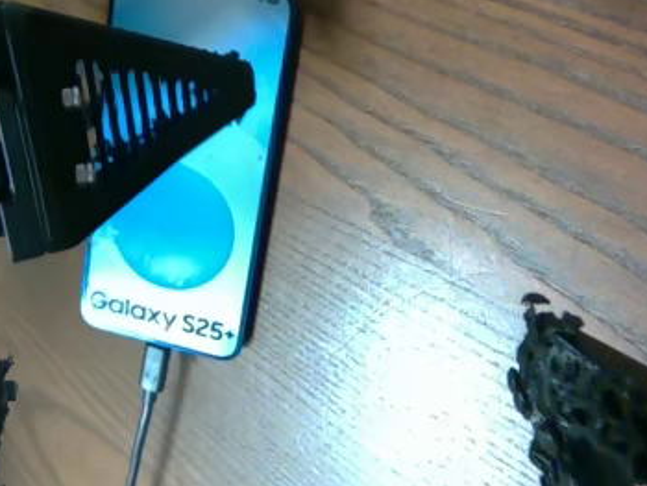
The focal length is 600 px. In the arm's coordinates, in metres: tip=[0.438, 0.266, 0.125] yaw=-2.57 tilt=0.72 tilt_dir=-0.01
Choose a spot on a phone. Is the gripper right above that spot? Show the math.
Phone: pixel (178, 250)
Spot straight below the gripper: (469, 253)
Error right in the picture: about -0.116 m
Error up in the picture: about -0.010 m
Picture right, in the arm's axes = (cos(yaw), sin(yaw)) = (cos(-2.57), sin(-2.57)) = (-0.841, -0.541)
Picture up, in the arm's axes = (-sin(yaw), cos(yaw)) = (0.541, -0.841)
Move = error right * picture right + error up * picture up = -0.116 * (-0.841, -0.541) + (-0.010) * (0.541, -0.841) = (0.092, 0.071) m
Target = tip + move = (0.438, 0.266) + (0.092, 0.071) = (0.530, 0.337) m
Length of the move = sqrt(0.092^2 + 0.071^2) = 0.116 m
Lined up (within 0.02 m)? 0.116 >= 0.02, so no
